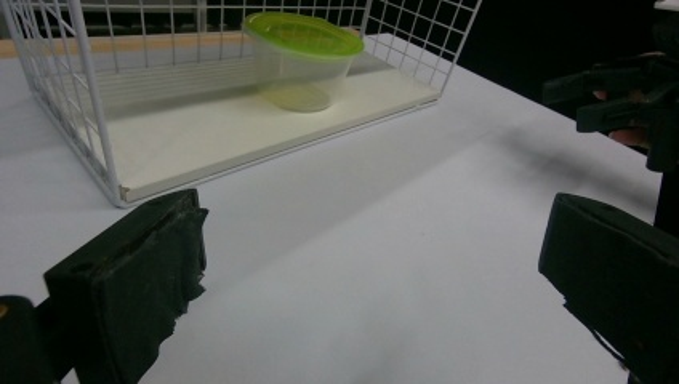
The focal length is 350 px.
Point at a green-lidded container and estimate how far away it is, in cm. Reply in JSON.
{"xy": [308, 50], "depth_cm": 27.7}
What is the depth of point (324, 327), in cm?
18.0
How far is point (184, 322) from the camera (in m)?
0.165
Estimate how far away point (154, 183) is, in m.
0.213
